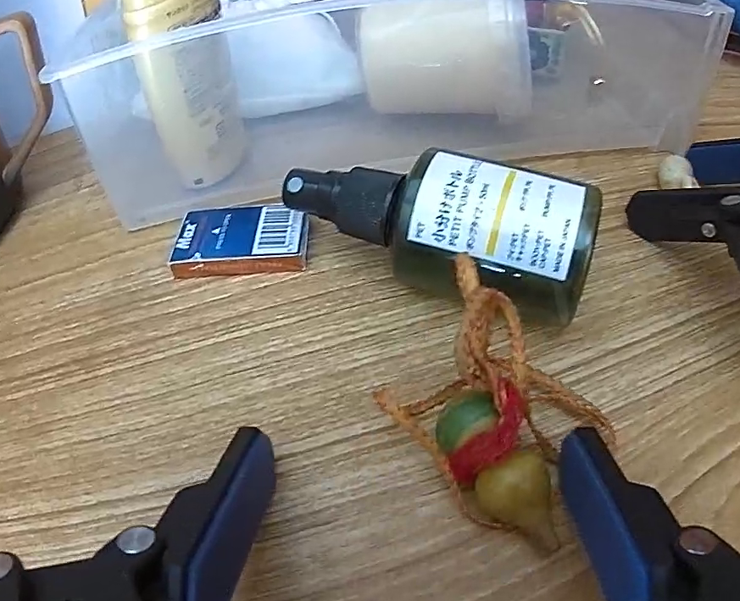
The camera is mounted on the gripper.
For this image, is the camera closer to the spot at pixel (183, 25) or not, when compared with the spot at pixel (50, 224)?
yes
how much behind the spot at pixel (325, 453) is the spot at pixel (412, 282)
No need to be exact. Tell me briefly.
Roughly 2 centimetres farther from the camera.
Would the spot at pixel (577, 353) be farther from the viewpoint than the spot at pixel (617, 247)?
no
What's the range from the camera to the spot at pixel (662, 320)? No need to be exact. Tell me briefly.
The depth is 15 centimetres.
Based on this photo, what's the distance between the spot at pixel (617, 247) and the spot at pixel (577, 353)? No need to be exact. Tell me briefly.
roughly 5 centimetres
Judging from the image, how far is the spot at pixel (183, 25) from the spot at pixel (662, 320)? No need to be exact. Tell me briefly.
I get 19 centimetres.
